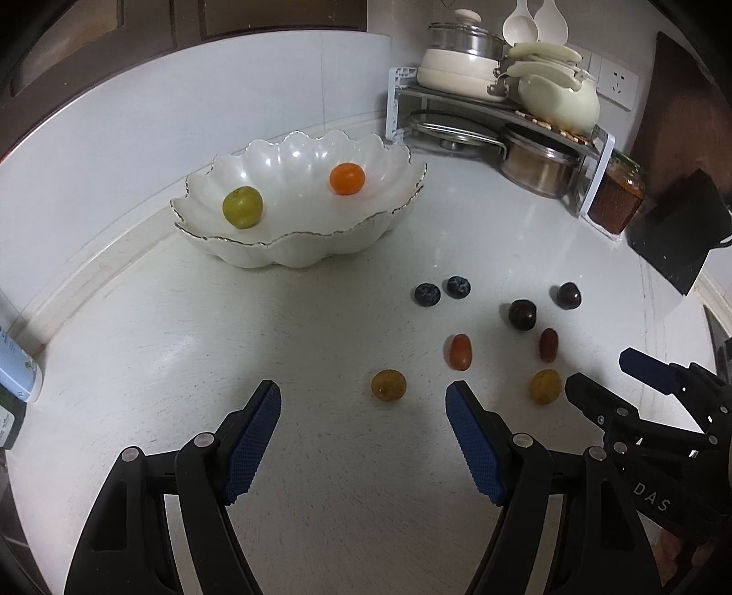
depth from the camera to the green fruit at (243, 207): 27.3 centimeters
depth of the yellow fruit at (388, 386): 17.8 centimeters
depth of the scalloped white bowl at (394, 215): 22.9 centimeters
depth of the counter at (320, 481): 15.4 centimeters
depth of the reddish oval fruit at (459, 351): 19.9 centimeters
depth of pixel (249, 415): 8.4 centimeters
